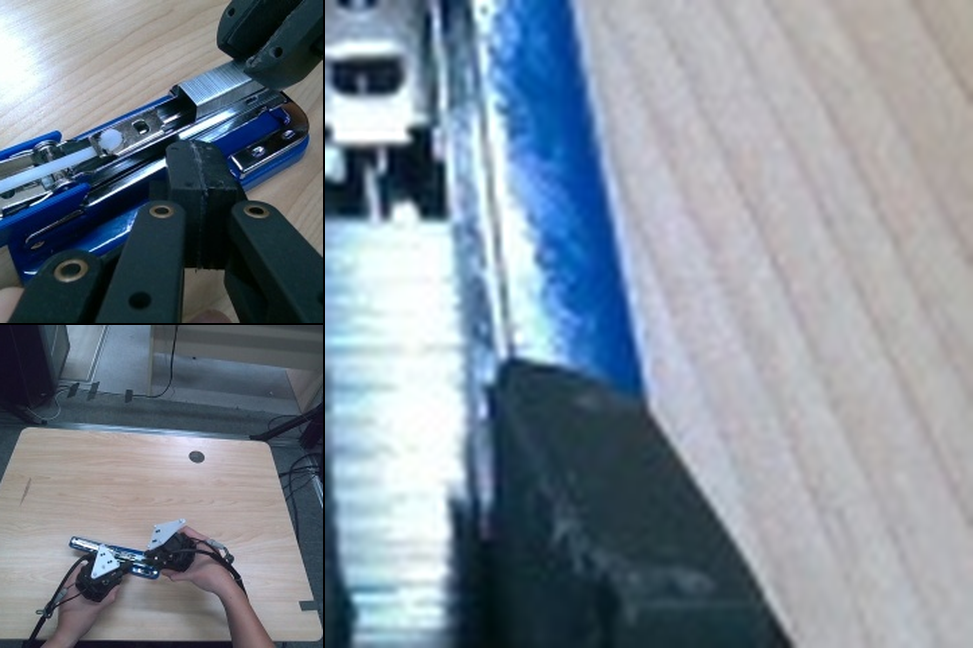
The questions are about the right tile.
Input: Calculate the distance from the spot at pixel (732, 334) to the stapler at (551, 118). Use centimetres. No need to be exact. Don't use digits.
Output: Three centimetres.
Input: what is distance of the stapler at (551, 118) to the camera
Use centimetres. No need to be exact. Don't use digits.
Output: Sixteen centimetres.
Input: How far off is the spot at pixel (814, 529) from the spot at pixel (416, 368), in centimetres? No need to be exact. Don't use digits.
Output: Seven centimetres.
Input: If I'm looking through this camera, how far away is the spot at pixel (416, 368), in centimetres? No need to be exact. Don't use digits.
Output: Ten centimetres.
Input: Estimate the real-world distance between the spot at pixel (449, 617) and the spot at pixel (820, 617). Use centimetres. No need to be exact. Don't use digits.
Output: Seven centimetres.
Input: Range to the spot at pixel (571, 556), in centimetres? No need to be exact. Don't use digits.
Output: Eight centimetres.
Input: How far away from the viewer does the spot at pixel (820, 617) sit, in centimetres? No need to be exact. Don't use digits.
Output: Fifteen centimetres.
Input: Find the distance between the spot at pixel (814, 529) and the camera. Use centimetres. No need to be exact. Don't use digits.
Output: Sixteen centimetres.
